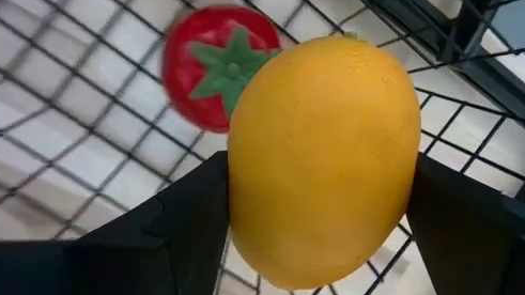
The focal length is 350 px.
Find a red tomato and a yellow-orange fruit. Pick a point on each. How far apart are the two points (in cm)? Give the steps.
Red tomato: pixel (214, 65), depth ≈ 16.6 cm
Yellow-orange fruit: pixel (326, 136), depth ≈ 8.1 cm
Offset in the image plane ≈ 5.3 cm
Depth offset = 16.6 - 8.1 = 8.5 cm
Distance = √(offset in the image plane² + depth offset²) = √(5.3² + 8.5²) = 10.0 cm
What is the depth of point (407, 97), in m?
0.087
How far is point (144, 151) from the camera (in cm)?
22.8
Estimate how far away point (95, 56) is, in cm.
21.4
